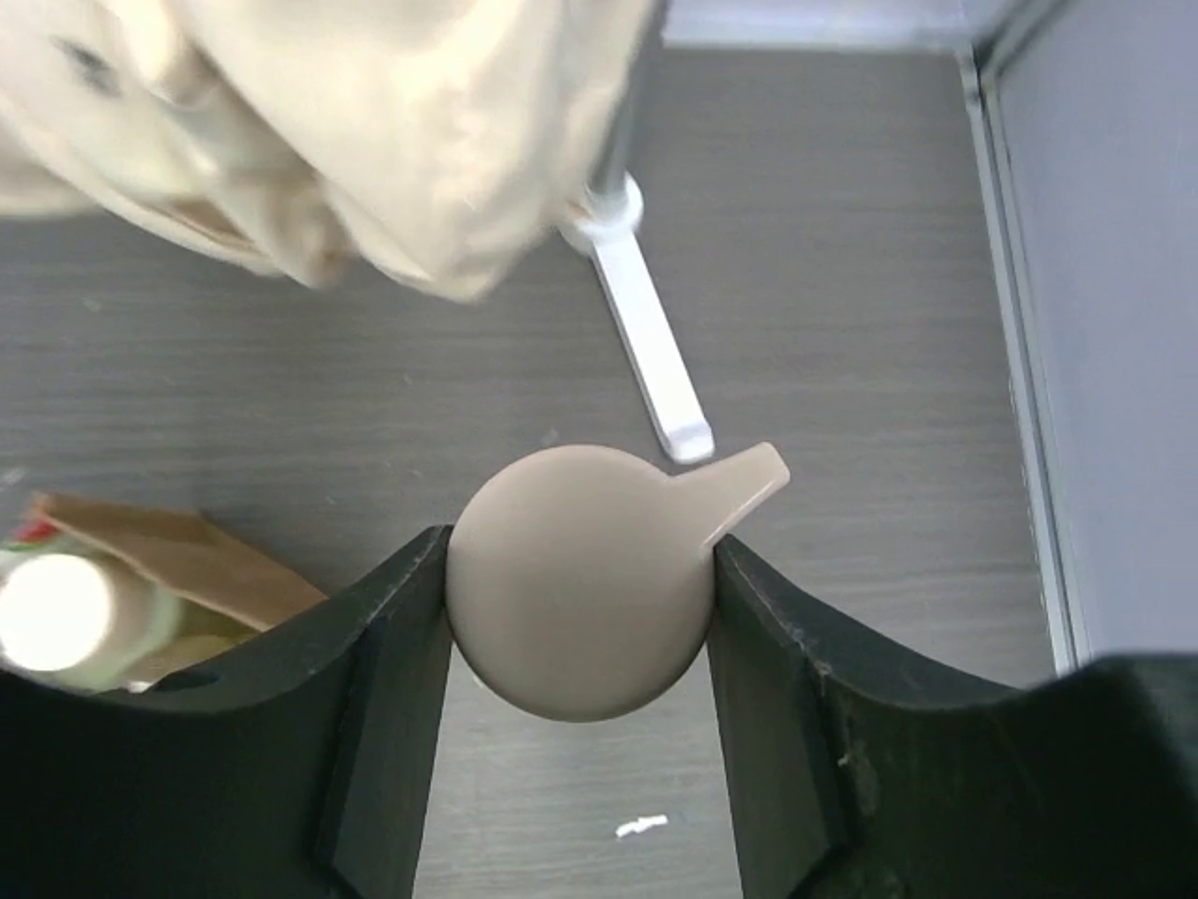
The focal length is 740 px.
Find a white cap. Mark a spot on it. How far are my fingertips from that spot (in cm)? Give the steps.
Where the fingertips would meet: pixel (578, 546), depth ≈ 14.9 cm
White cap: pixel (72, 609), depth ≈ 29.5 cm
Ahead = object depth - fingertip depth = 29.5 - 14.9 = 14.6 cm
Right of the fingertips ≈ -20.7 cm
Down from the fingertips ≈ 4.4 cm
Straight-line distance = sqrt(ahead^2 + right^2 + down^2) = sqrt(14.6^2 + (-20.7)^2 + 4.4^2) = 25.7 cm
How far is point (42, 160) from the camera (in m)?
0.18
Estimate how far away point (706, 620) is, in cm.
12.9
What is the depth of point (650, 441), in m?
0.49
